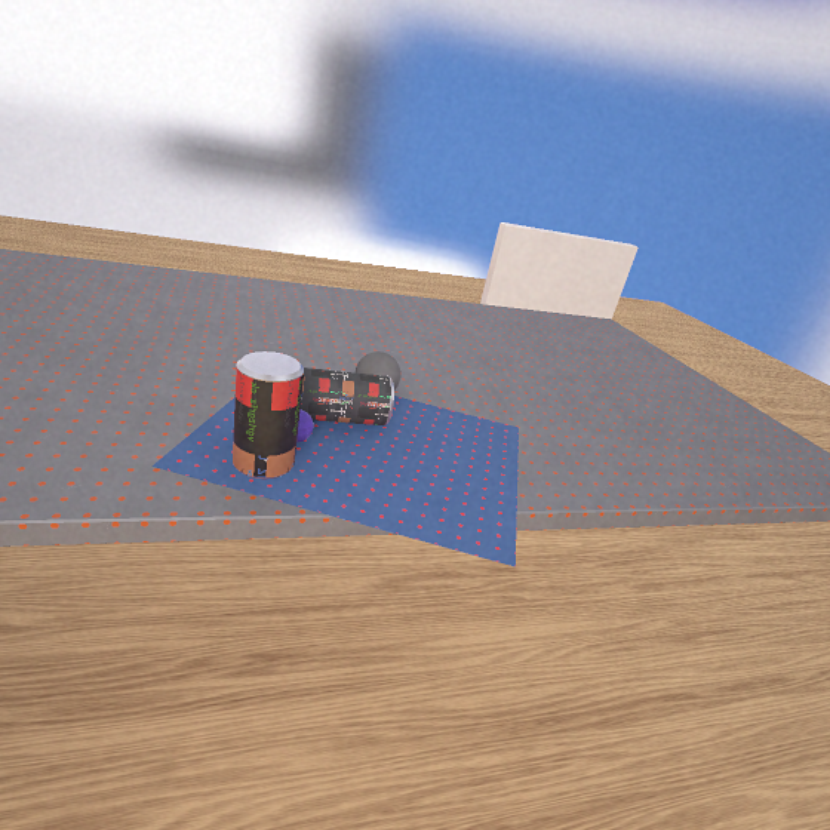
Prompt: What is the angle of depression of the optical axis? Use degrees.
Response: 27 degrees.

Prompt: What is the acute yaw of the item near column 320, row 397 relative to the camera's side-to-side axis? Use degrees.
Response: 10 degrees.

